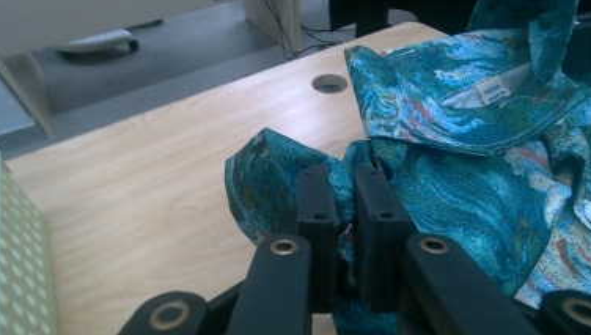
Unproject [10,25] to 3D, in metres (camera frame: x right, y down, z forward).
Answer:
(-0.900, -0.447, 1.097)

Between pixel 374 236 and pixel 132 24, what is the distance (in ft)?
4.768

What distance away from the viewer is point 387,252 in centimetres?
7.8

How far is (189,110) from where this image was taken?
0.440m

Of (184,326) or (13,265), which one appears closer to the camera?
(184,326)

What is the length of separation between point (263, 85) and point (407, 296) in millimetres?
430

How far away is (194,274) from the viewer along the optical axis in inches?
11.04

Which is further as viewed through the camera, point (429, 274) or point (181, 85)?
point (181, 85)

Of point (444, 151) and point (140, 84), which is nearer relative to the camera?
point (444, 151)

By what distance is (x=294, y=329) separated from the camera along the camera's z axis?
0.050 metres

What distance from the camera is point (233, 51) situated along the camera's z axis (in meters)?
1.701

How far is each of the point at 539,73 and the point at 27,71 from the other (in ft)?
5.603

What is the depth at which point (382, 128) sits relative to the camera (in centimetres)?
13.5

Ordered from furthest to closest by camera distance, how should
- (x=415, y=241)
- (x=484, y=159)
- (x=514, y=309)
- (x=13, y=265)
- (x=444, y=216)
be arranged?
(x=13, y=265)
(x=484, y=159)
(x=444, y=216)
(x=415, y=241)
(x=514, y=309)

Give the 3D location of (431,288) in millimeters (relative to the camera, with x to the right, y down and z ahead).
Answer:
(24, 21, 59)

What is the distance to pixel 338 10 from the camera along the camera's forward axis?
140.4 cm

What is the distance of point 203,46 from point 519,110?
5.859 ft

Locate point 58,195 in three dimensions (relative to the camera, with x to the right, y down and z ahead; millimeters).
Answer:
(-239, 29, 347)

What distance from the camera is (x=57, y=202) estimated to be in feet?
1.118

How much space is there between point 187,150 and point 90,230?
126mm

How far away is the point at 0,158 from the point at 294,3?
56.76 inches

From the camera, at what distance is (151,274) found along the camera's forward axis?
282 mm

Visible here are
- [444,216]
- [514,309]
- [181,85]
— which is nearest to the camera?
[514,309]
